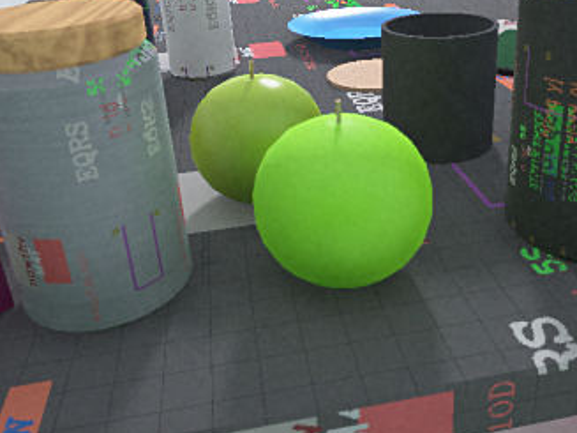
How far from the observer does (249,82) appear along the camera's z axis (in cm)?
34.7

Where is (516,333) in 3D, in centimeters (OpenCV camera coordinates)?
(9.5, 4.8, 26.1)

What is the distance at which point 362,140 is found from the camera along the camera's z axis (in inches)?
10.27

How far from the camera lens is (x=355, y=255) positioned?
0.849ft

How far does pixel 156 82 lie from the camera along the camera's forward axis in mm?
258

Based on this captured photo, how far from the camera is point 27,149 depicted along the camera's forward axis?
237mm

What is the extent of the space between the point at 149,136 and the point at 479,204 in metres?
0.196

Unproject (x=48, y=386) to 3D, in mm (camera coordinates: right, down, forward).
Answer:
(-95, 66, 261)

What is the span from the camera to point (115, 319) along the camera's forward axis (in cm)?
27.8

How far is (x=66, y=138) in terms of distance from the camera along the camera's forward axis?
0.236m

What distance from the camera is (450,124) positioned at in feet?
1.279

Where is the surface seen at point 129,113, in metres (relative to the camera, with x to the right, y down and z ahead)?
(-0.063, -0.041, 0.245)

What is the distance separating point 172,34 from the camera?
1.926 feet
